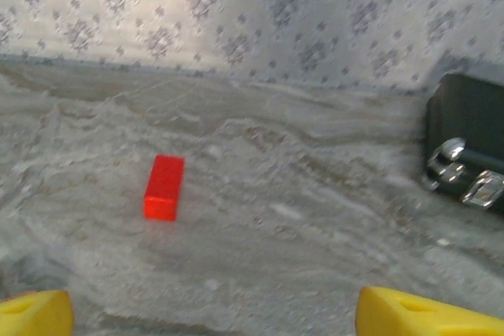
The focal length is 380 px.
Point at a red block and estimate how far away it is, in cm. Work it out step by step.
Pixel: (162, 186)
Edges: (158, 219), (168, 155)
Size in pixels = √((168 − 158)² + (219 − 155)²) = 65 px
Real size ≈ 6.5 cm
Distance from the camera = focal length × real size ÷ size in pixels = 380 × 6.5 ÷ 65 = 38.0 cm
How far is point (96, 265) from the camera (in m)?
0.315
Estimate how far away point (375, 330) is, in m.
0.084
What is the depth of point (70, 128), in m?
0.445
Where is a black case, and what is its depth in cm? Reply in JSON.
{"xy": [467, 153], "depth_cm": 37.4}
